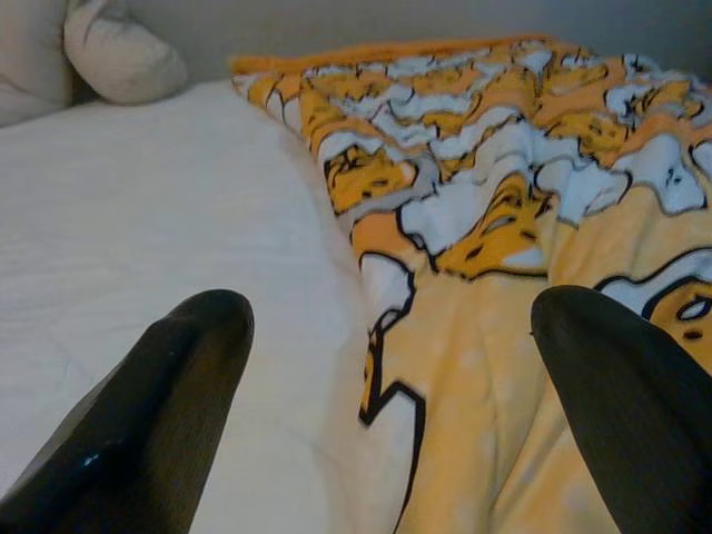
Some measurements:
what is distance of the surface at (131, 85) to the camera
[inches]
34.9 inches

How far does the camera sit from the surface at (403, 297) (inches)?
13.0 inches

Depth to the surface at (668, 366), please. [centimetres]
6.7 centimetres

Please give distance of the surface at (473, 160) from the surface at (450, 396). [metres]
0.346 metres

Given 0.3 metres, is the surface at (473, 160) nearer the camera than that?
no

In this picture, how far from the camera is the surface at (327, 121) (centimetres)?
60.7 centimetres

